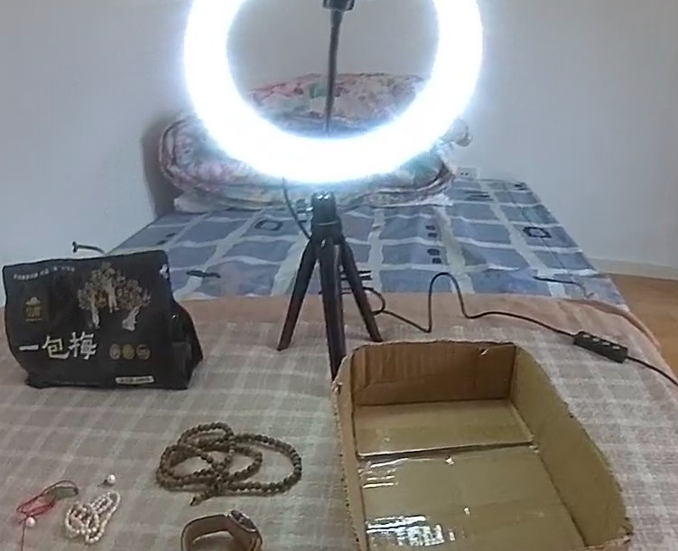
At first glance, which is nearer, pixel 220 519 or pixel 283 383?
pixel 220 519

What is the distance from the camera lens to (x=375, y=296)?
77.6cm

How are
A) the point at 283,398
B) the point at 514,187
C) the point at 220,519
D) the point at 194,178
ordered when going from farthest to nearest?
the point at 514,187 → the point at 194,178 → the point at 283,398 → the point at 220,519

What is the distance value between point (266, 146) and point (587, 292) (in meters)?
0.581

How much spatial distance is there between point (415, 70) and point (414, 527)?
155.9 cm

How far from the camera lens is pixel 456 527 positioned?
1.180 ft

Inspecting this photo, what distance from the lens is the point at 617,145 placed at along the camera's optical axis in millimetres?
1678

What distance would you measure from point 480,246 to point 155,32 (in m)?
1.004

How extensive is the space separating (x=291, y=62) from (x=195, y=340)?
132.5 centimetres

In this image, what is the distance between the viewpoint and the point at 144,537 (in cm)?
37.1

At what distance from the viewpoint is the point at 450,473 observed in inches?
16.37

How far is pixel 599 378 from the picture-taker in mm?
549

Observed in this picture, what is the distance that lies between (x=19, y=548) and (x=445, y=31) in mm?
565

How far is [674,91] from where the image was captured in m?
1.568

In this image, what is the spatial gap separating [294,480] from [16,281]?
1.365 feet

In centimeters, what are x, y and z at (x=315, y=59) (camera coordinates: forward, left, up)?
(169.2, 9.5, 69.8)

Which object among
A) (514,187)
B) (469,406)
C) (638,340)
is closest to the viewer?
(469,406)

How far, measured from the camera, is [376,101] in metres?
1.259

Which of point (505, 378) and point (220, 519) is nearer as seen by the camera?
point (220, 519)

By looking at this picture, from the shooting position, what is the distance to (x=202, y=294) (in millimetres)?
856

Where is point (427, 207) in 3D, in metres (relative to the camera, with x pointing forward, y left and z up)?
(1.345, -0.211, 0.170)

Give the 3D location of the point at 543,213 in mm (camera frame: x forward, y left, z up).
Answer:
(1332, -503, 170)

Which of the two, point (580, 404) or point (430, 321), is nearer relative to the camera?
point (580, 404)
